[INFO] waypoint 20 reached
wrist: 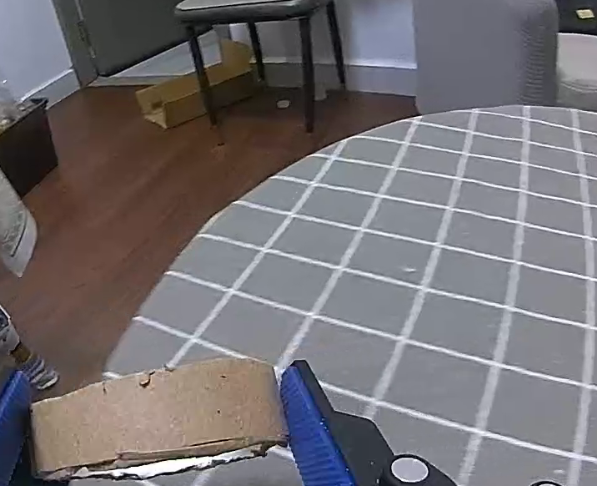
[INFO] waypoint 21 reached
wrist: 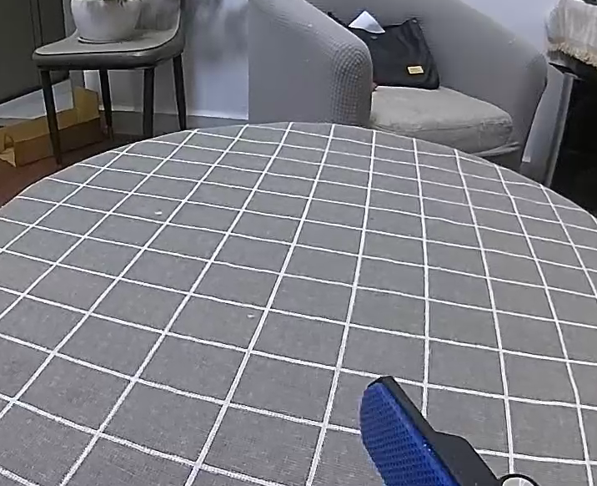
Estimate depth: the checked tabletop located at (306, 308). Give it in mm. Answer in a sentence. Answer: The estimated depth of the checked tabletop located at (306, 308) from the camera is 260 millimetres.
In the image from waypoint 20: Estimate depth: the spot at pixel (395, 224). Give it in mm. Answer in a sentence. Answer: Measured from the camera, the spot at pixel (395, 224) is 269 millimetres away.
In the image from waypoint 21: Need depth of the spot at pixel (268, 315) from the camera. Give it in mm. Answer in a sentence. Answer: The camera sees the spot at pixel (268, 315) at a depth of 253 millimetres.
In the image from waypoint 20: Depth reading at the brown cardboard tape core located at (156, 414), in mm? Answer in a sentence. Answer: Seen from the camera, the brown cardboard tape core located at (156, 414) lies at a depth of 95 millimetres.
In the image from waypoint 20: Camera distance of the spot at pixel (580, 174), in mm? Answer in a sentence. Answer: The photo places the spot at pixel (580, 174) at a depth of 293 millimetres.
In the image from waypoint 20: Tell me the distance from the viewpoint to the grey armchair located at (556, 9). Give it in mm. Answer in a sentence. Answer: The camera sees the grey armchair located at (556, 9) at a depth of 710 millimetres.
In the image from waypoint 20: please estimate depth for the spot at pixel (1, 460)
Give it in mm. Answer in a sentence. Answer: The depth at the spot at pixel (1, 460) is 80 millimetres.
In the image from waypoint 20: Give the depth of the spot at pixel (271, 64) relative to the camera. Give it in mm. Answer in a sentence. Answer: The camera sees the spot at pixel (271, 64) at a depth of 1788 millimetres.
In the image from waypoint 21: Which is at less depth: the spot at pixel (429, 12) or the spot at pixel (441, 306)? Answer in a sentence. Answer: In the depth comparison of the spot at pixel (429, 12) and the spot at pixel (441, 306), the closer one is the spot at pixel (441, 306).
